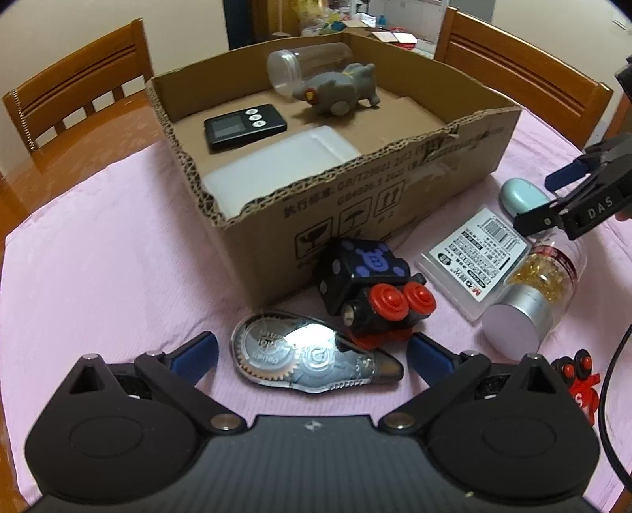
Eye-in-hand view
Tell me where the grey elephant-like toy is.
in the cardboard box

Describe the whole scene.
A table covered with a pink cloth holds an open cardboard box and an assortment of small items, with wooden chairs around it. Among the items are toys, a correction-tape-like dispenser, a clear bottle and a flat clear case with a white label. A black gripper reaches in from the bottom, and part of another black device shows at the right edge.

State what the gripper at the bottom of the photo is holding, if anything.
The gripper isn't holding anything; its jaws are open.

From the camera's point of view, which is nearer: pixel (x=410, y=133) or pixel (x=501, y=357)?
pixel (x=501, y=357)

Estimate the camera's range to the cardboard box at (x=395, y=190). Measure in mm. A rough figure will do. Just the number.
145

